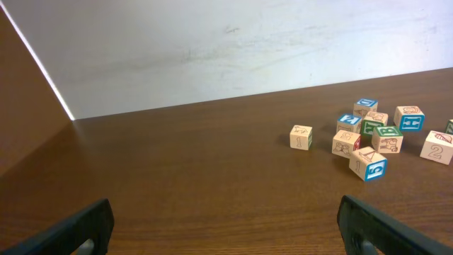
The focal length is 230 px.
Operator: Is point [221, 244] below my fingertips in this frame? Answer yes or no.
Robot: Yes.
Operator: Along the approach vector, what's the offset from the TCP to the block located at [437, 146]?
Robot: Estimated 19.3 centimetres.
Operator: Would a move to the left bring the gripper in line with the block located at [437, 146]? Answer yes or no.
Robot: no
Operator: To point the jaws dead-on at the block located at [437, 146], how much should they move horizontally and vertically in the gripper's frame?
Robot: Go 28.3 centimetres right and 8.4 centimetres down.
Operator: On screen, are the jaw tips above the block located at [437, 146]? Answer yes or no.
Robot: No.
